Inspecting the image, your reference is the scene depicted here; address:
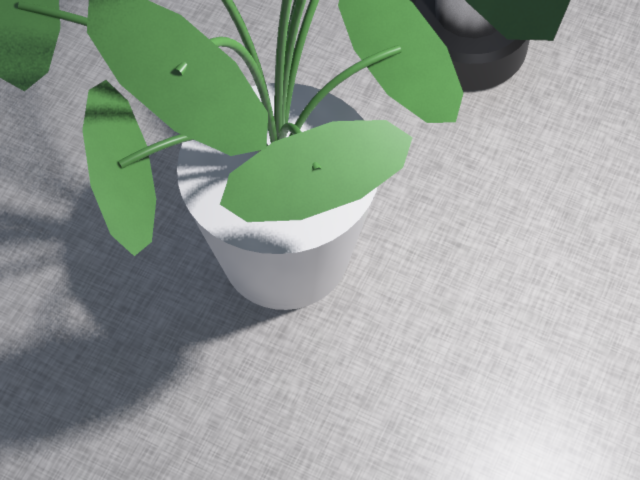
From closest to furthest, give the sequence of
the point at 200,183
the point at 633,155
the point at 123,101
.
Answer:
the point at 123,101
the point at 200,183
the point at 633,155

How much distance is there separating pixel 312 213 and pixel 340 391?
17.0 centimetres

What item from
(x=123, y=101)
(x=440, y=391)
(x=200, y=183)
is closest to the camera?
(x=123, y=101)

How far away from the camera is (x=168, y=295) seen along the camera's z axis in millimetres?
704

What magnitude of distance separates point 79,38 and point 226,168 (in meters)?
0.213

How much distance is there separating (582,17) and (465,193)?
0.508ft

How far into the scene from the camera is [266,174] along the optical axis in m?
0.530

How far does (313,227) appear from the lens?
0.616 m

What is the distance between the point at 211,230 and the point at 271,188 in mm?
94

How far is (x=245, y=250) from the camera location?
61.1 centimetres

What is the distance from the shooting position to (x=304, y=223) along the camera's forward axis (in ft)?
2.026

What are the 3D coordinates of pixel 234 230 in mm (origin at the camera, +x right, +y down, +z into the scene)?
(-42, -5, 616)

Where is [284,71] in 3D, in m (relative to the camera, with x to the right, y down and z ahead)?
(-0.016, -0.076, 0.560)

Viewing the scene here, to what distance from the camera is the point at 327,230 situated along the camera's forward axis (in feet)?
2.019

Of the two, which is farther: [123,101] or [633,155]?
[633,155]

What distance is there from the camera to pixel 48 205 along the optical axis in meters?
0.734

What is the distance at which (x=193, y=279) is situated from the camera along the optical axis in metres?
0.708

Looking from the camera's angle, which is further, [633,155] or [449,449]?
[633,155]

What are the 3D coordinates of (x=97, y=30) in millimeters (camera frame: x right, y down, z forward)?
(-85, -80, 474)

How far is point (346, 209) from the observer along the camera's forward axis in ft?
2.038

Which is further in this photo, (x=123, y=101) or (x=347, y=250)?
(x=347, y=250)

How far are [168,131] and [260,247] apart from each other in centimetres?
17.5

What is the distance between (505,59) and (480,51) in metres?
0.017
